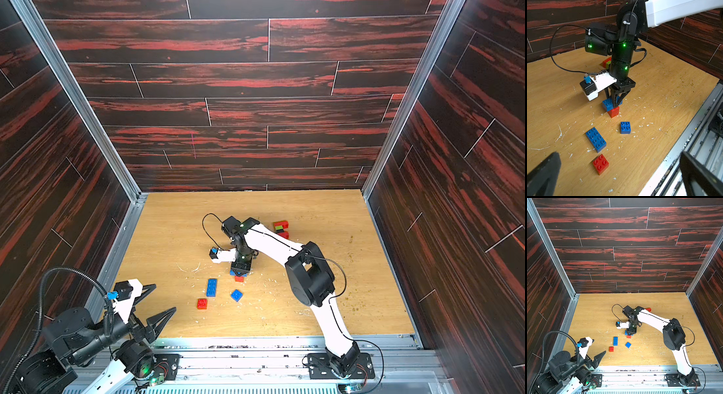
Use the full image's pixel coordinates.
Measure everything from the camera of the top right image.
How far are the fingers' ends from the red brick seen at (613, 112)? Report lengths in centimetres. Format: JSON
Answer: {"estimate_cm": 33.3}
